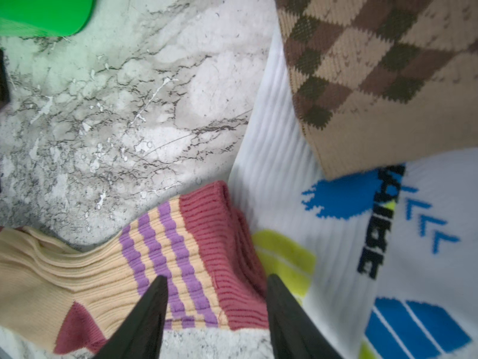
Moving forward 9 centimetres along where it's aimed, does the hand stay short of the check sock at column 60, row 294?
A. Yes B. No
B
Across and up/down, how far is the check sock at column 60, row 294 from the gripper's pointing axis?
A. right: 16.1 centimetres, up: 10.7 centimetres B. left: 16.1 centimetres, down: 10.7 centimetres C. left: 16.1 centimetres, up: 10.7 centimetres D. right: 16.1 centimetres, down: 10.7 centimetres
B
